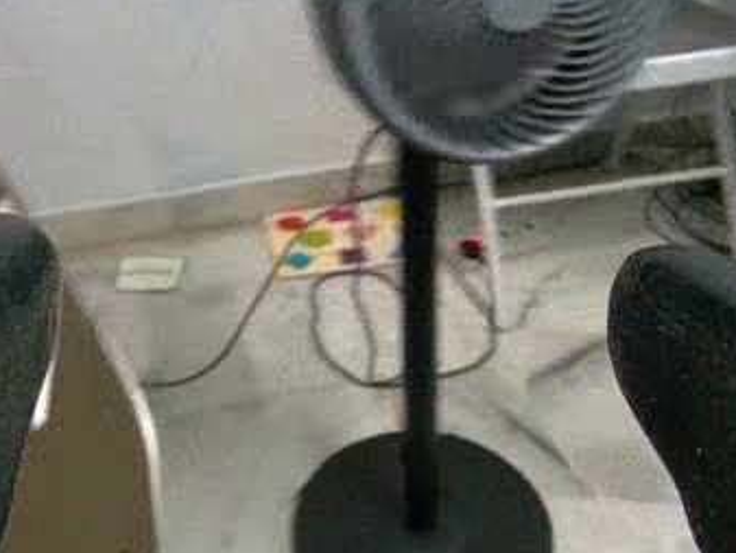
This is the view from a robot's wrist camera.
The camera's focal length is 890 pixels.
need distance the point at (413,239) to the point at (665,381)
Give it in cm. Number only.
73.1
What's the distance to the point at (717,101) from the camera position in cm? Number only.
140.0
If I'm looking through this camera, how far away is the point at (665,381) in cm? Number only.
9.6
